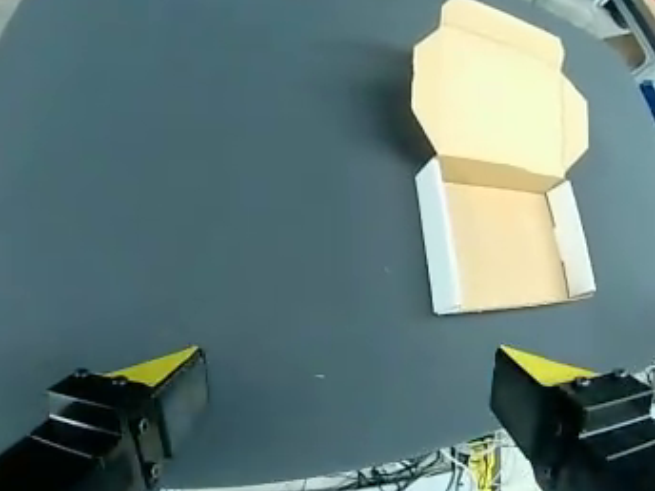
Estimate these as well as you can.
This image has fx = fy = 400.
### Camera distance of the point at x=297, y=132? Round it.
38 cm

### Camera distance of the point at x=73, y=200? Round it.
30 cm

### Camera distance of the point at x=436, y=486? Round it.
97 cm

